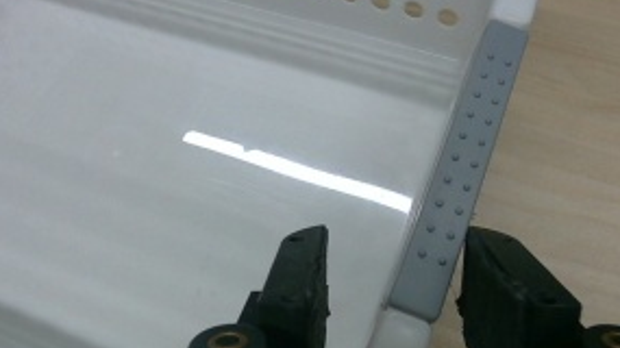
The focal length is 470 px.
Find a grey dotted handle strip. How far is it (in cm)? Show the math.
Pixel: (442, 222)
Edge pixels: (437, 162), (480, 176)
Span in the image = sqrt((480 - 437)^2 + (176 - 162)^2) = 45 px
Real span: about 1.0 cm
Distance from the camera = focal length * real span / span in the image = 470 * 1.0 / 45 = 10.4 cm
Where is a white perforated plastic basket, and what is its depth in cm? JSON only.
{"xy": [157, 118], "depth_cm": 21.5}
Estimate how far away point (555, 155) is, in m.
0.196
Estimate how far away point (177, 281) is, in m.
0.186
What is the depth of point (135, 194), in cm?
20.1
